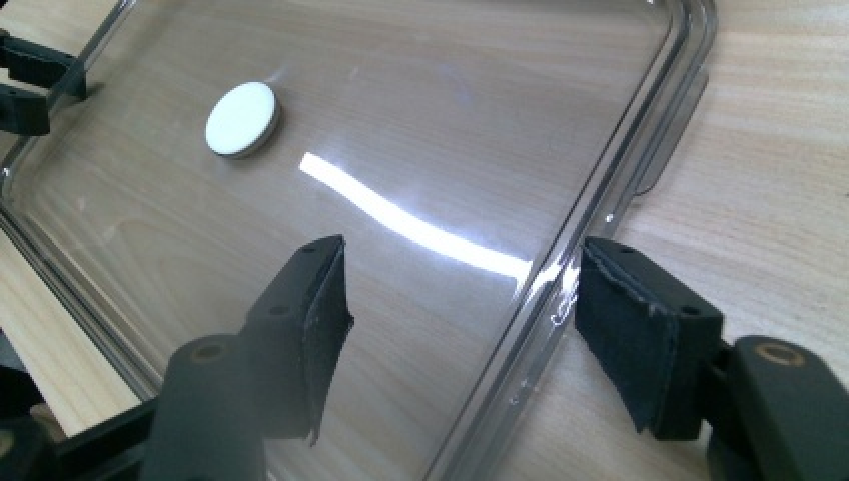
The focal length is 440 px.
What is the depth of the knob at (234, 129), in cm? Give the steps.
Physical size ≈ 3.6 cm
Endpoints: (213, 151), (274, 90)
Apparent size = √((274 - 213)² + (151 - 90)²) = 86 px
Depth = focal length · physical size / apparent size = 440 · 3.6 / 86 = 18.4 cm
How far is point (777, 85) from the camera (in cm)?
11.5
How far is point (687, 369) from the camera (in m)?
0.067
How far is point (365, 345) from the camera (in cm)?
13.2
